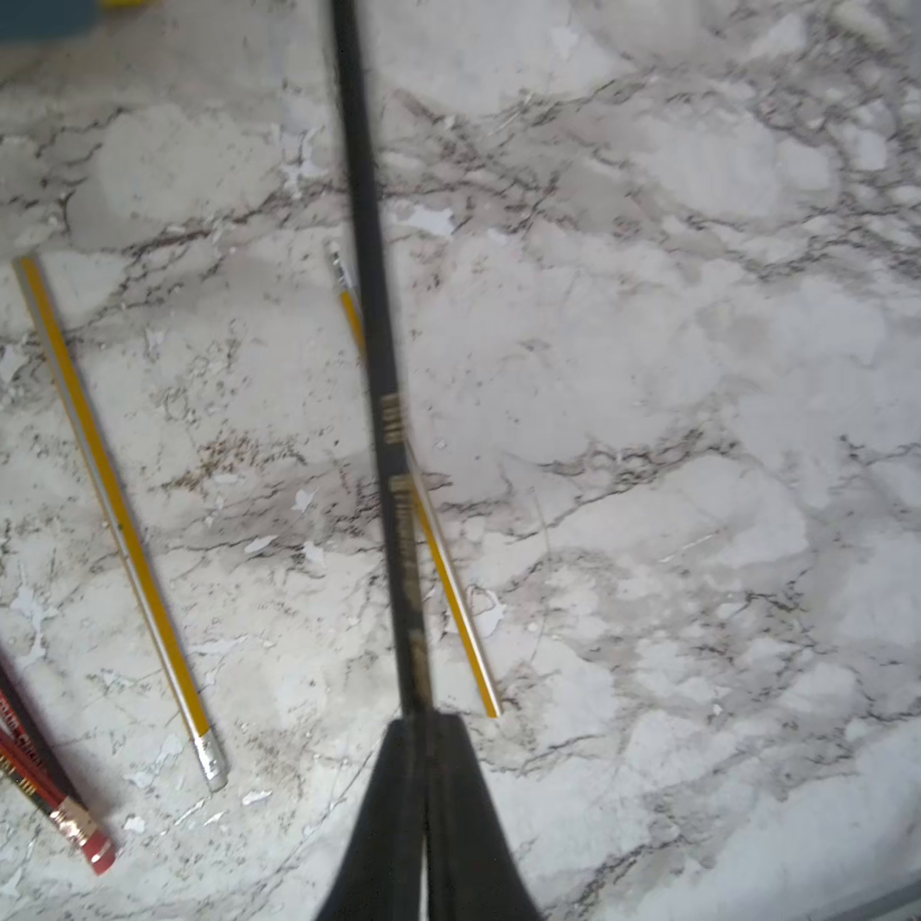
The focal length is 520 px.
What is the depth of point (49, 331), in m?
0.178
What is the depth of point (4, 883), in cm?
17.3
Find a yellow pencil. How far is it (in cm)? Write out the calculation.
Position in the image: (26, 266)
Endpoints: (23, 257), (221, 788)
Apparent span = √((221 − 23)² + (788 − 257)²) = 567 px
Real span ≈ 19.0 cm
Depth = focal length × real span ÷ apparent span = 520 × 19.0 ÷ 567 = 17.4 cm
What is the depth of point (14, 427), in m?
0.181
